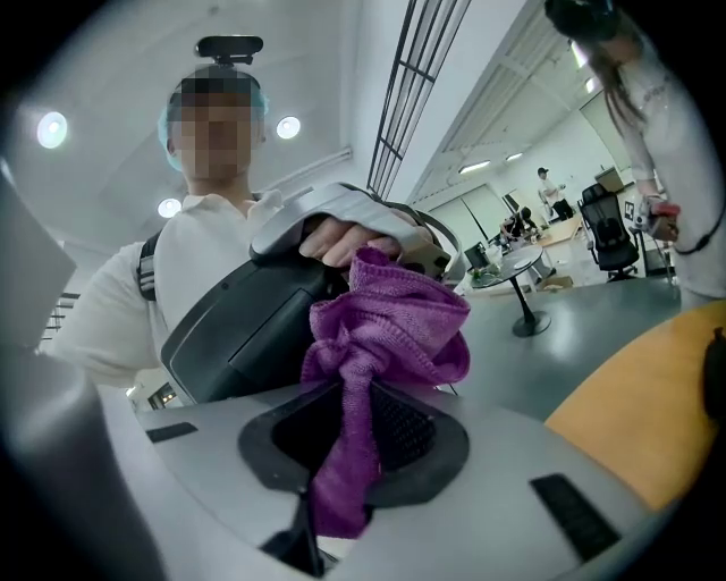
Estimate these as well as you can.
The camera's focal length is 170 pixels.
### Give the pixel coordinates of the cloth.
(390,322)

### please estimate depth for the spot at pixel (362,278)
Answer in millimeters. Just the number.
103

### Which of these is closer to the viewer: the spot at pixel (383,352) or the spot at pixel (492,200)?
spot at pixel (383,352)

